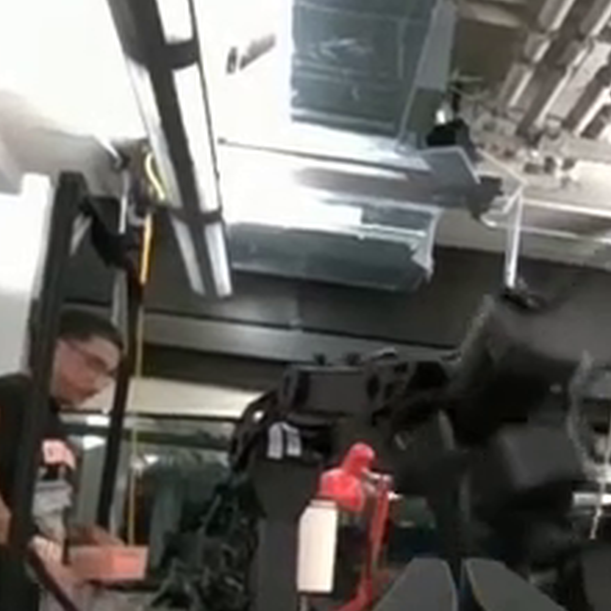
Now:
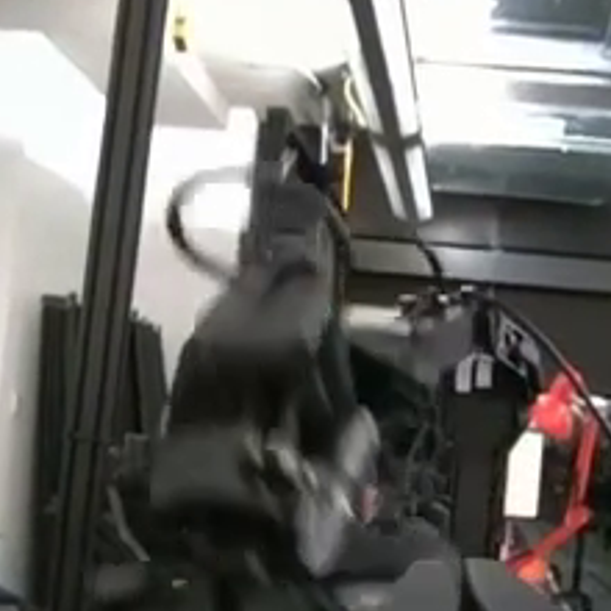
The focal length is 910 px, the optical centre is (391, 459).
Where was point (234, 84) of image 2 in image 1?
[28, 149]
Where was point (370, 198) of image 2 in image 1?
[169, 272]
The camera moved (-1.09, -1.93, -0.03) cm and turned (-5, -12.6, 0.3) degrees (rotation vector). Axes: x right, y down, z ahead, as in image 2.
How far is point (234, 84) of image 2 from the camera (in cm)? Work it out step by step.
Same point in image 1: (28, 149)
Lens distortion: small
Without the rotation = (28, 149) rotated by (5, 12.6, -0.3) degrees = (235, 81)
Shift in y = 81 − 84 = -3 px, too small to triangulate
Depth by eye ≈ 459.9 cm
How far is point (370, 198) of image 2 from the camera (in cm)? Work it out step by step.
Same point in image 1: (169, 272)
Lens distortion: small
Without the rotation = (169, 272) rotated by (5, 12.6, -0.3) degrees = (370, 195)
Shift in y = 195 − 198 = -3 px, too small to triangulate
Depth by eye ≈ 531.6 cm
